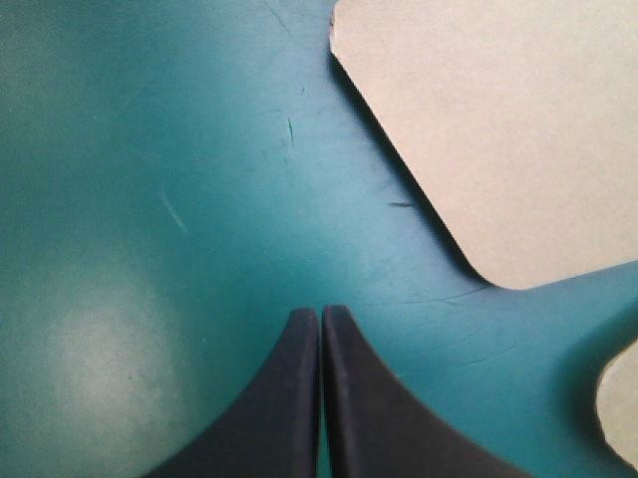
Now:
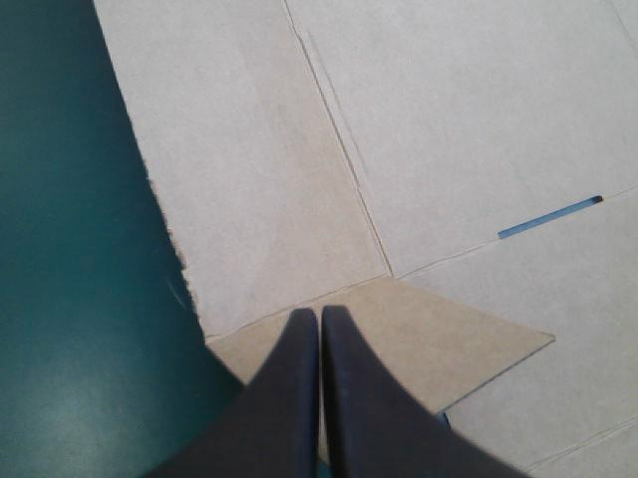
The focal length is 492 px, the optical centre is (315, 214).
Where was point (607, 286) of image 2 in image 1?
out of view
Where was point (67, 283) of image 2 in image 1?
[30, 196]
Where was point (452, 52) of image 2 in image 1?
out of view
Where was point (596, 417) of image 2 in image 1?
out of view
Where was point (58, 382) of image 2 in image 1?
[24, 321]
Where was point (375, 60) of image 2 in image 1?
out of view
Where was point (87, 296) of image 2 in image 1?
[56, 213]
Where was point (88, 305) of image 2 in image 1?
[58, 224]
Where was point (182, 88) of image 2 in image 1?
out of view
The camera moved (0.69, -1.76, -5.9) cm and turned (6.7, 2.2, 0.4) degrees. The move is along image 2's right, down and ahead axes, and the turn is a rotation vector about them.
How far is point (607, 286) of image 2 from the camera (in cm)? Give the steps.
Match in image 1: out of view, so can't triangulate
Estimated depth ≈ 24.6 cm
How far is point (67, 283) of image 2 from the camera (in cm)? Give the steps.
Match in image 1: (30, 196)
Lens distortion: small
Without the rotation = (30, 196) rotated by (-6.7, -2.2, -0.4) degrees = (3, 256)
Parallax in x = 3 - 67 = -64 px
Pixels from centre = 3 - 315 = -312 px
Depth = (focal length * move right - pixels from centre * move ahead) / parallax = (492 * 0.69 - (-312) * (-5.9)) / (-64) = (339.48 - 1840.8) / (-64) = -1501.32 / (-64) = 23.5 cm
